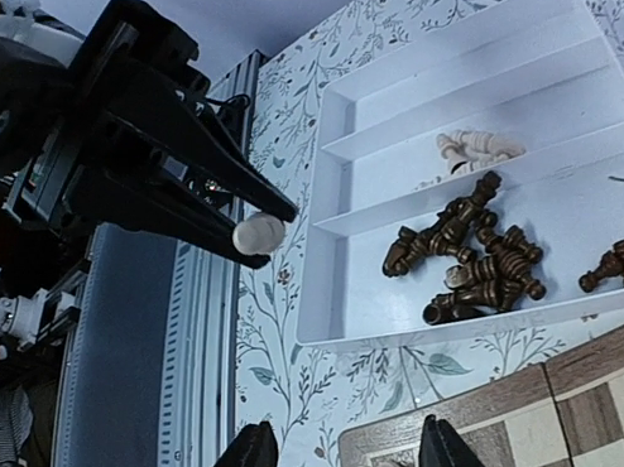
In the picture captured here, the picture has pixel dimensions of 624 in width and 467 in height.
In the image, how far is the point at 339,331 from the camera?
0.332m

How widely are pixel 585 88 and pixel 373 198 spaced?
197mm

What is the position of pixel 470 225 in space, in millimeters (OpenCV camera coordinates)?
(107, -5, 278)

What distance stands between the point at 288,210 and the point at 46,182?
9.4 centimetres

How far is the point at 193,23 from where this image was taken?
653 mm

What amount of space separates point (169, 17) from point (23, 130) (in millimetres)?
650

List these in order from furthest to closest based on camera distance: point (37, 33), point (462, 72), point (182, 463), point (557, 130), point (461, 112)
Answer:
point (182, 463)
point (462, 72)
point (461, 112)
point (557, 130)
point (37, 33)

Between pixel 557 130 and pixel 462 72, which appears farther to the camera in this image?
pixel 462 72

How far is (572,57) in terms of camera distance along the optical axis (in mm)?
255

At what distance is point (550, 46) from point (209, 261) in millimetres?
427

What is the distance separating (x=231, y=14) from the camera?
639 millimetres

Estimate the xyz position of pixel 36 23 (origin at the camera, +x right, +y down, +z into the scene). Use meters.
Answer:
(-0.132, -0.097, 0.158)

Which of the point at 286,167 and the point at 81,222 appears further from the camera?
the point at 286,167

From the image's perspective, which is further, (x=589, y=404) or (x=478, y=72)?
(x=478, y=72)

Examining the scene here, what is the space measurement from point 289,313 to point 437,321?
0.165m

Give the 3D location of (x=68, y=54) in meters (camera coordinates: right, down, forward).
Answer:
(-0.104, -0.074, 0.152)

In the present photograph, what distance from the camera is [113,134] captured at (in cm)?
14.8

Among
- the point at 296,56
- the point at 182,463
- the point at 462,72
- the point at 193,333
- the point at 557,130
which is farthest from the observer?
the point at 296,56

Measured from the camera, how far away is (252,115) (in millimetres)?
594

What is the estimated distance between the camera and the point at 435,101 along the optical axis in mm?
320

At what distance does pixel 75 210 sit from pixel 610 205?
0.283 meters

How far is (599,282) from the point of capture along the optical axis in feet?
0.689

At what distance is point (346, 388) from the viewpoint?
1.008ft
